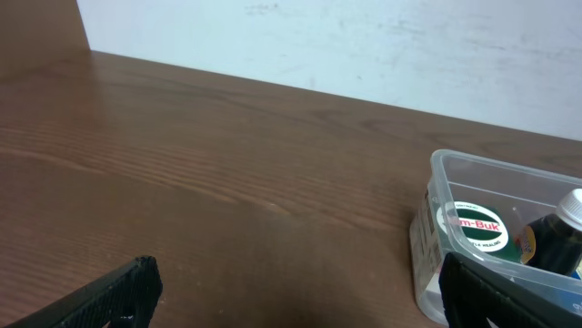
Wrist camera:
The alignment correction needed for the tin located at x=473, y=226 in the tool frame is 15.6 centimetres to the right and 8.7 centimetres down.
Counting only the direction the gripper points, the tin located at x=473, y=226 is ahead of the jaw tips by 13.3 centimetres.
